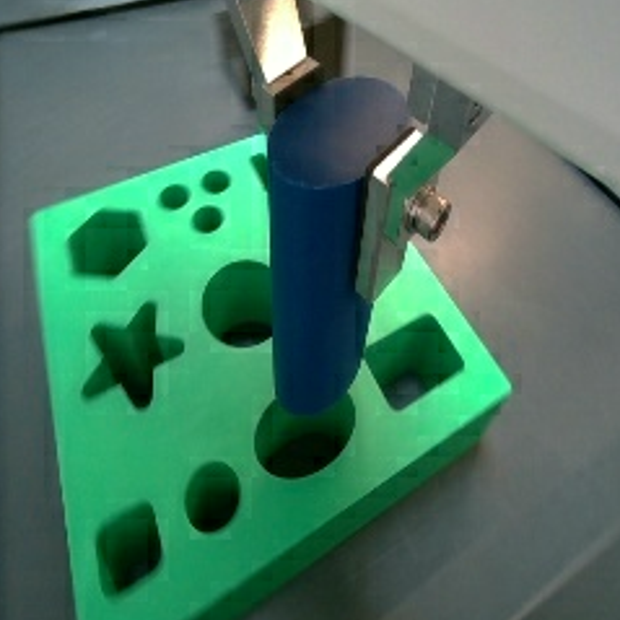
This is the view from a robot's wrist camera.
[request] The green block @ (99, 486) farther than the peg @ (320, 239) by?
[reply] 7.2cm
